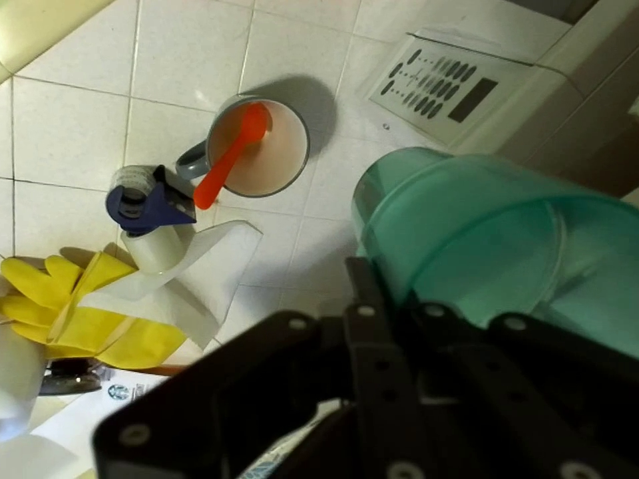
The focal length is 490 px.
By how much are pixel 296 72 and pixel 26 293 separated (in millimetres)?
384

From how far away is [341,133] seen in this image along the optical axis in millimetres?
577

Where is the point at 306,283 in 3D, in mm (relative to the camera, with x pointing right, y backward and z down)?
(-19, -665, 59)

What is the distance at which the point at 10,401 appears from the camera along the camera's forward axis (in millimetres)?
475

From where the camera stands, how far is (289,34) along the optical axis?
1.665ft

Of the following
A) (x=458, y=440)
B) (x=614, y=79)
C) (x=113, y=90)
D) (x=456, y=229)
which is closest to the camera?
(x=458, y=440)

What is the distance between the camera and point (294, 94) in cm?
53.8

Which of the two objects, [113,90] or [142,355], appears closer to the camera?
[113,90]

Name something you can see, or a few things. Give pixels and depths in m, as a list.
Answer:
- orange spoon [224,169]: 0.452 m
- cup [450,200]: 0.149 m

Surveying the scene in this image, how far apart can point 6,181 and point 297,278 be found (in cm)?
36.1

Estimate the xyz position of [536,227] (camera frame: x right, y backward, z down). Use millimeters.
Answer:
(84, -197, -5)

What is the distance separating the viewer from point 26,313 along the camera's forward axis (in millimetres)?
524

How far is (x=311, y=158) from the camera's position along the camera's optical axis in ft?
1.901

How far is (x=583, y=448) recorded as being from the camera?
7.7cm

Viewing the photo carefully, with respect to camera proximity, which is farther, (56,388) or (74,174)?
(56,388)

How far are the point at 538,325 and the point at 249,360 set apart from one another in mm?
71

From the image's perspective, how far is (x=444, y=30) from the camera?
17.13 inches

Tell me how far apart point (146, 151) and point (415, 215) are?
1.418ft
